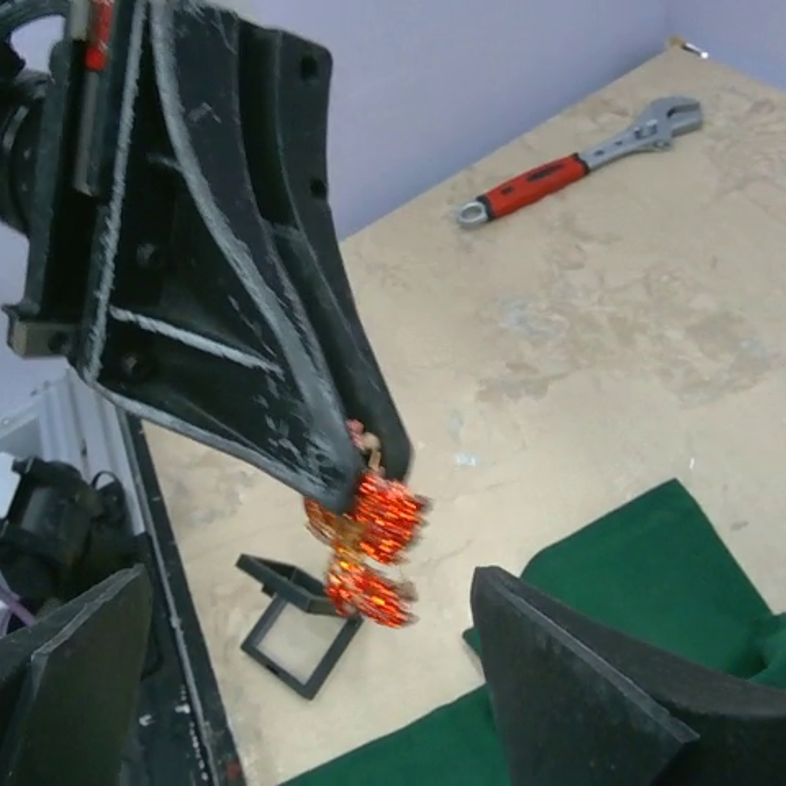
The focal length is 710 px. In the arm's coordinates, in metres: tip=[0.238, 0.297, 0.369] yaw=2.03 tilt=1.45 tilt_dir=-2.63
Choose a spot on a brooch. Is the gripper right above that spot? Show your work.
Brooch: at (369, 541)
Going straight down, the gripper lands at: (341, 612)
Offset right in the image ~ 0.012 m
Offset up in the image ~ 0.010 m
Image right, in the arm's axes = (cos(yaw), sin(yaw)) = (cos(2.03), sin(2.03)) = (-0.443, 0.896)
Image up, in the arm's axes = (-sin(yaw), cos(yaw)) = (-0.896, -0.443)
Move = offset right * image right + offset up * image up = 0.012 * (-0.443, 0.896) + 0.010 * (-0.896, -0.443) = (-0.014, 0.006) m
New position = tip + move = (0.238, 0.297) + (-0.014, 0.006) = (0.224, 0.303) m
Distance to move = sqrt((-0.014)**2 + 0.006**2) = 0.015 m
Lined up (within 0.02 m)? 0.015 < 0.02, so yes
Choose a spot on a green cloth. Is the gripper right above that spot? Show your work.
Green cloth: at (664, 590)
Going straight down, the gripper lands at: (341, 612)
Offset right in the image ~ 0.105 m
Offset up in the image ~ 0.130 m
Image right, in the arm's axes = (cos(yaw), sin(yaw)) = (cos(2.03), sin(2.03)) = (-0.443, 0.896)
Image up, in the arm's axes = (-sin(yaw), cos(yaw)) = (-0.896, -0.443)
Move = offset right * image right + offset up * image up = 0.105 * (-0.443, 0.896) + 0.130 * (-0.896, -0.443) = (-0.163, 0.036) m
New position = tip + move = (0.238, 0.297) + (-0.163, 0.036) = (0.075, 0.333) m
Distance to move = sqrt((-0.163)**2 + 0.036**2) = 0.167 m
Lined up (within 0.02 m)? 0.167 >= 0.02, so no
